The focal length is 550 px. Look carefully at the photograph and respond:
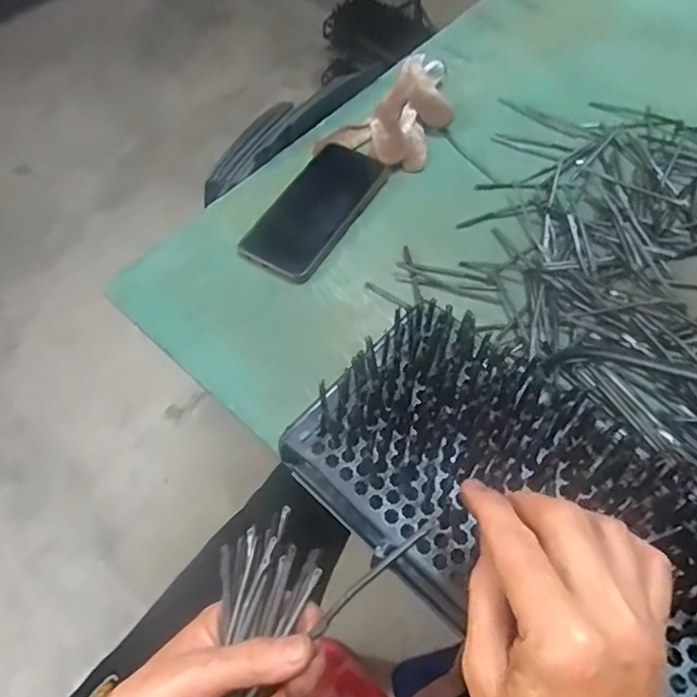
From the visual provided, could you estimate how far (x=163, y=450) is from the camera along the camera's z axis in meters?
1.083

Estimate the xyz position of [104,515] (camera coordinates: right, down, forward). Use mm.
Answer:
(-446, 305, 1011)

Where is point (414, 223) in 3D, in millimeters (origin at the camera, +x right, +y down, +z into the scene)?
(63, -119, 522)

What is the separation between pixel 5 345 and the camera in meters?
1.276

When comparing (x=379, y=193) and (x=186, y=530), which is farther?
(x=186, y=530)

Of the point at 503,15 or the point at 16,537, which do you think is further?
the point at 16,537

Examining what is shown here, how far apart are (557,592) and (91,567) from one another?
0.995 m

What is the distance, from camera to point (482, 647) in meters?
0.216

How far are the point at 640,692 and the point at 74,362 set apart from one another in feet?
4.063

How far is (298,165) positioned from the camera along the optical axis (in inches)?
22.19

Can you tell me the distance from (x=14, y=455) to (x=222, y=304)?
0.888 metres

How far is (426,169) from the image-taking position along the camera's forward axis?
22.02 inches

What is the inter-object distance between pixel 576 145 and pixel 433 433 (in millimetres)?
402

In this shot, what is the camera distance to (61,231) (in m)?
1.437

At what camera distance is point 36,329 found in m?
1.286

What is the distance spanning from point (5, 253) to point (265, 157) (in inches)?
45.44

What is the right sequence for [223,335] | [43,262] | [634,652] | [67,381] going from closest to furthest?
[634,652] → [223,335] → [67,381] → [43,262]

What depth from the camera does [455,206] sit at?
531 mm

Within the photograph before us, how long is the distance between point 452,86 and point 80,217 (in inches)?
45.57

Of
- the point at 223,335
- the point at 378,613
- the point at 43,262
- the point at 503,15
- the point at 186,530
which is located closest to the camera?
the point at 223,335

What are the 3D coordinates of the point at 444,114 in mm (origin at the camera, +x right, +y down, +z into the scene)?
(101, -245, 577)

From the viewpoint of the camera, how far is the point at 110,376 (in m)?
1.178

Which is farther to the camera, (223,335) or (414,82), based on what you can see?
(414,82)
